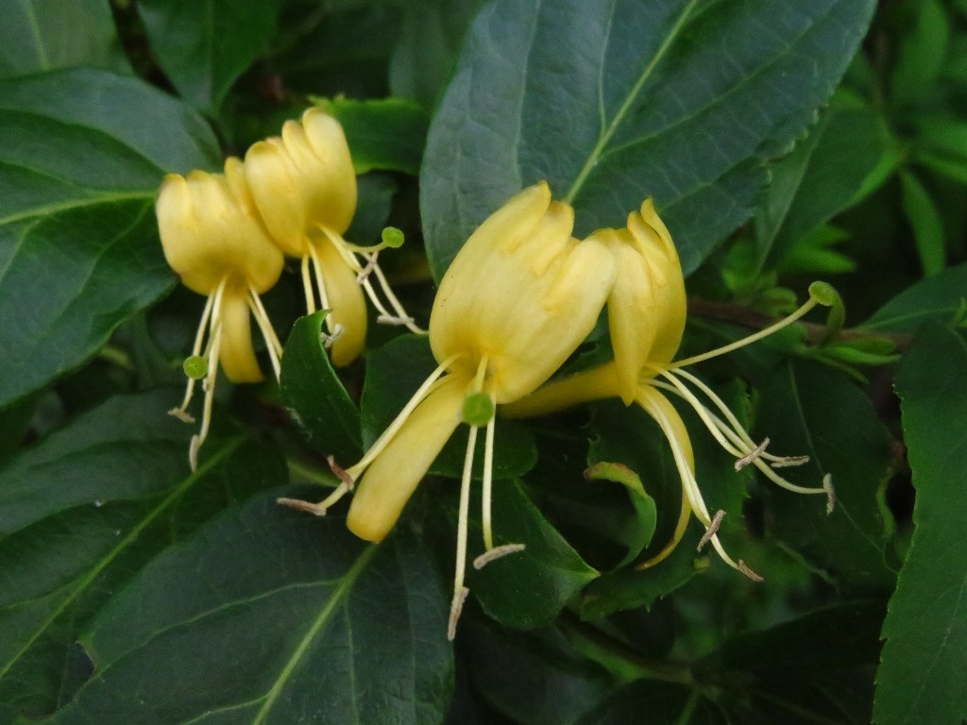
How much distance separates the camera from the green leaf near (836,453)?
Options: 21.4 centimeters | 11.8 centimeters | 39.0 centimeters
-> 11.8 centimeters
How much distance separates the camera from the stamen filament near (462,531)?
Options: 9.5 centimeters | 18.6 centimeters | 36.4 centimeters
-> 9.5 centimeters
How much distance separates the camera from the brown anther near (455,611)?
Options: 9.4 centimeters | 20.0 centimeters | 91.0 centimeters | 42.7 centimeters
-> 9.4 centimeters
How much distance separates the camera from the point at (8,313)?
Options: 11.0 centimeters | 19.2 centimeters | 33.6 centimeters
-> 11.0 centimeters
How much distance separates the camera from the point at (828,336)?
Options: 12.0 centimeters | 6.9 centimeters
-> 12.0 centimeters
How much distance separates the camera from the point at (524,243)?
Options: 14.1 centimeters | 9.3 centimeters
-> 9.3 centimeters
